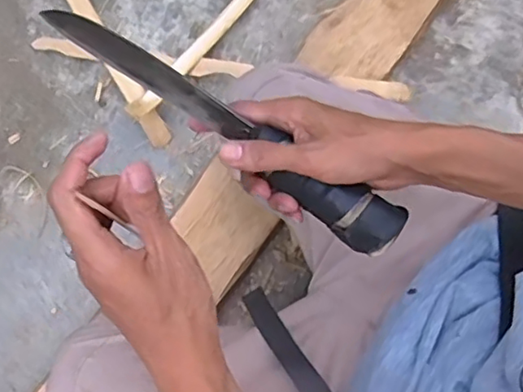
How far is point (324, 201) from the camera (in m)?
0.43
